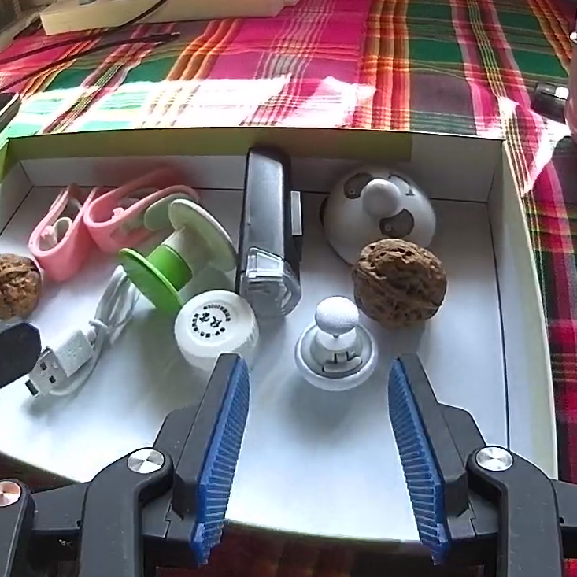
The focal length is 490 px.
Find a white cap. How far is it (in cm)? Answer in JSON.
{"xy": [214, 323], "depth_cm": 15.1}
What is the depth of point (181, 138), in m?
0.200
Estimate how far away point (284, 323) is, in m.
0.171
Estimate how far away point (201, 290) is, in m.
0.182
